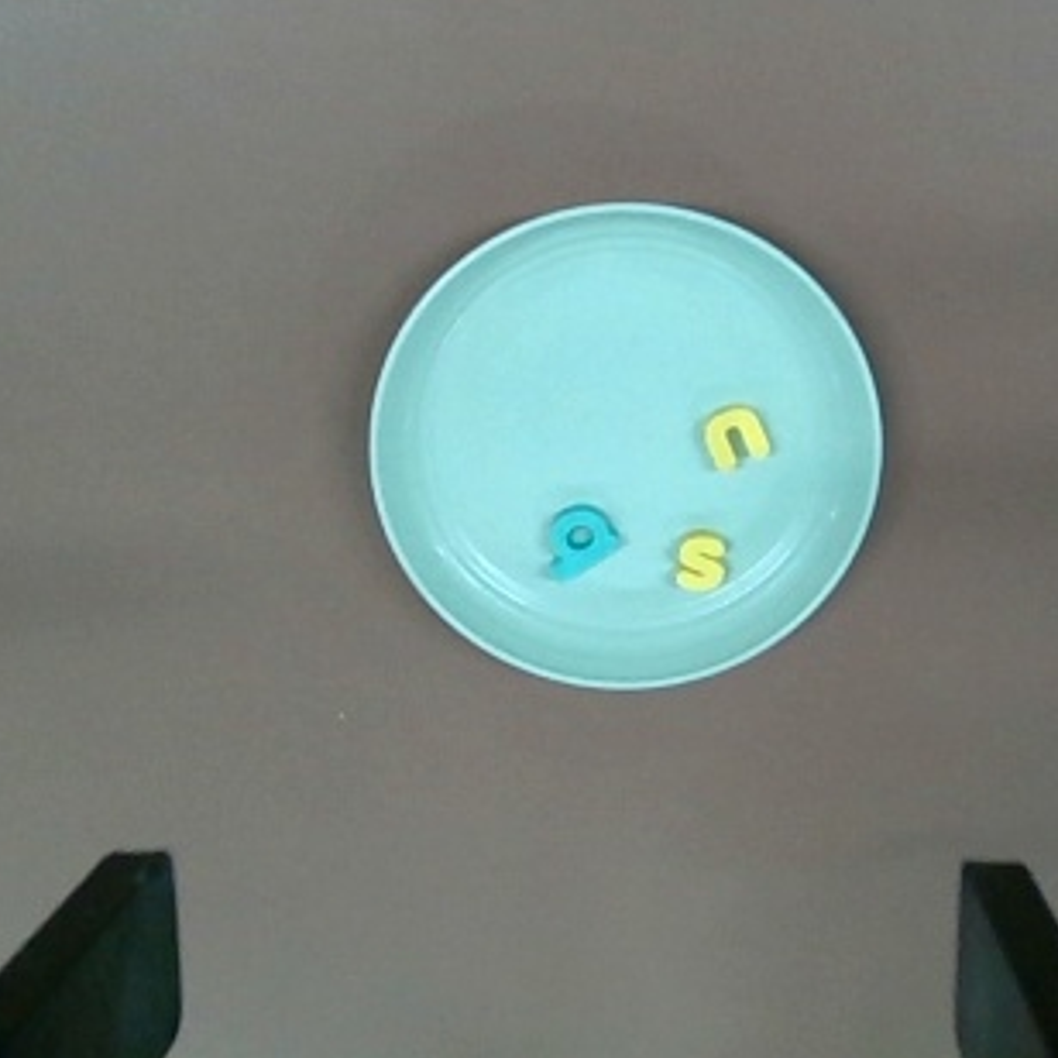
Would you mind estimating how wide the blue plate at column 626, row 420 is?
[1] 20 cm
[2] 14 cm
[1]
